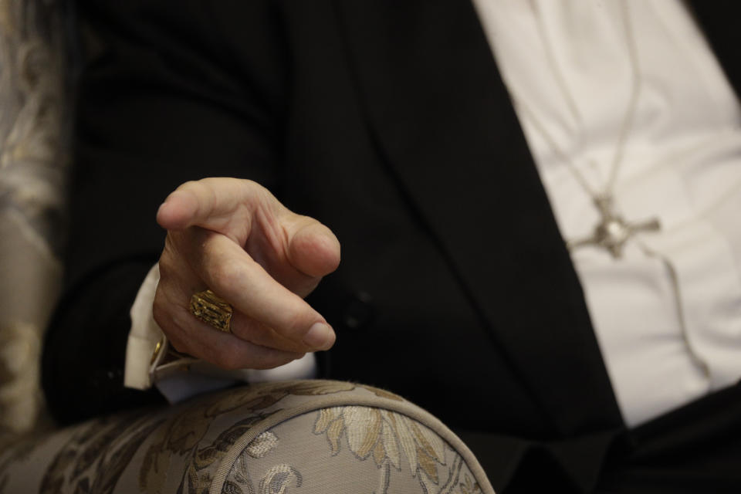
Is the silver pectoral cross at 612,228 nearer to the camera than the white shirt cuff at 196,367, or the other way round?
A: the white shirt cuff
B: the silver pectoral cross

A

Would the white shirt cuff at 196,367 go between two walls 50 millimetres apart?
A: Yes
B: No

B

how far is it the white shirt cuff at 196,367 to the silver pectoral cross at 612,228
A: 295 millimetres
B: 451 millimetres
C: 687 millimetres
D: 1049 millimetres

A

